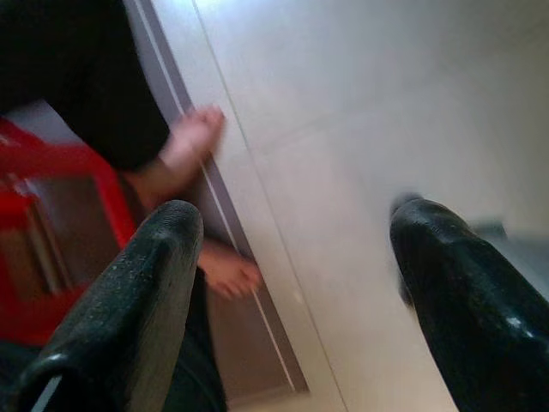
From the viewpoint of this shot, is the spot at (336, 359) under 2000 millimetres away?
Yes
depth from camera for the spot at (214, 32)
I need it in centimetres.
I'd say 70.5 centimetres.
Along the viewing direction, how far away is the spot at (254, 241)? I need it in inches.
About 28.0 inches from the camera.
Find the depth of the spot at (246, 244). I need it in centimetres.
About 71.3 centimetres from the camera.
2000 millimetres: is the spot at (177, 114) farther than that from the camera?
No
